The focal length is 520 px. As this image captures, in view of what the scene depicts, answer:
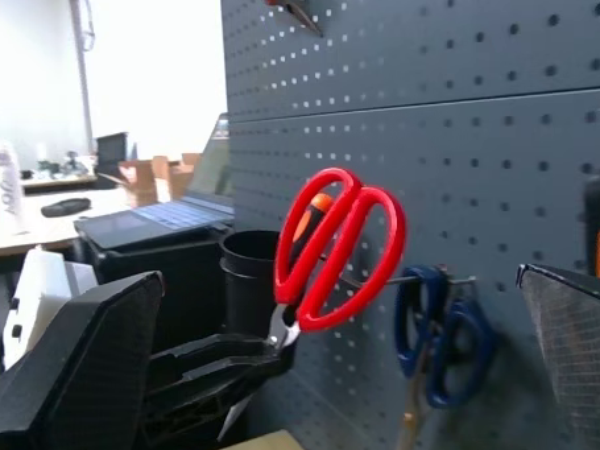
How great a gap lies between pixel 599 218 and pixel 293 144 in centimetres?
35.8

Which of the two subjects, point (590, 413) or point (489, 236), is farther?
point (489, 236)

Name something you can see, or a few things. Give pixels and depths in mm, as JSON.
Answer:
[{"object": "blue-handled scissors", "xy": [443, 334], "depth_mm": 303}]

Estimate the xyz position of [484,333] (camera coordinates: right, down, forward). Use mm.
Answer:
(97, 57, 272)

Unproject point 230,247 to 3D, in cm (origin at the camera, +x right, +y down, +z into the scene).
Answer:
(-6.1, 2.0, 45.8)

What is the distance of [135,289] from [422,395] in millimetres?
290

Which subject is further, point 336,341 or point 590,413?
point 336,341

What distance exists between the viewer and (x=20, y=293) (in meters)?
0.206

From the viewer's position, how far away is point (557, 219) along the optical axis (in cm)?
26.2

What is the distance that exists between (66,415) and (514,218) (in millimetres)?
265

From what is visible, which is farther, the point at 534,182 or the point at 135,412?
the point at 534,182

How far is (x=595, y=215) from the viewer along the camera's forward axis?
0.588 ft

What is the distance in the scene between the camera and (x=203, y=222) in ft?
3.020

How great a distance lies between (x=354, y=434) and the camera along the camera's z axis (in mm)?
486

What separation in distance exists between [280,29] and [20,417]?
0.488 meters

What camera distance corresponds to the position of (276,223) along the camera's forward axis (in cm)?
57.3

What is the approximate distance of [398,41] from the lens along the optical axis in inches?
13.72

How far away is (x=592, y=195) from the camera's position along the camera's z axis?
0.178m
